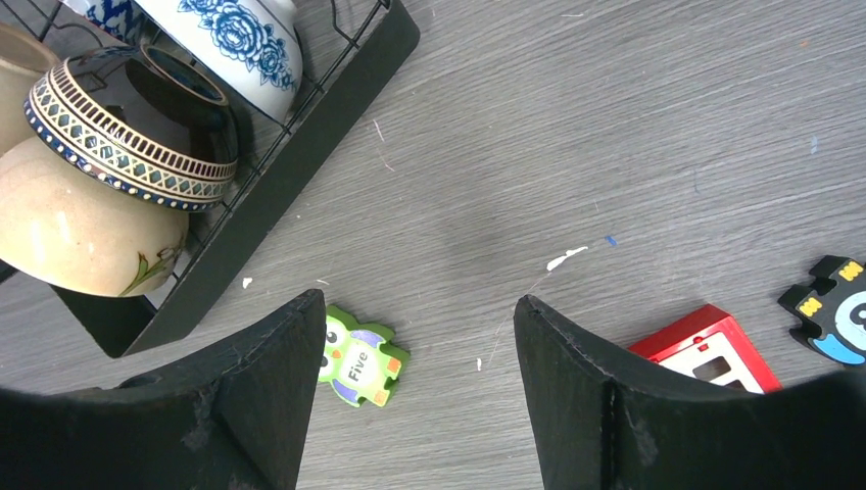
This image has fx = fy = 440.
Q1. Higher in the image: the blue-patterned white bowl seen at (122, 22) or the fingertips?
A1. The blue-patterned white bowl seen at (122, 22)

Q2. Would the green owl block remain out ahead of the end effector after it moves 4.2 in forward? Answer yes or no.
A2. No

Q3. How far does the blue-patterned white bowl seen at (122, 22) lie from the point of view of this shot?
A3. Roughly 11.7 in

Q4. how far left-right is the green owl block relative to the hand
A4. 1.6 in left

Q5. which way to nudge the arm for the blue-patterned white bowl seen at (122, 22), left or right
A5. Left

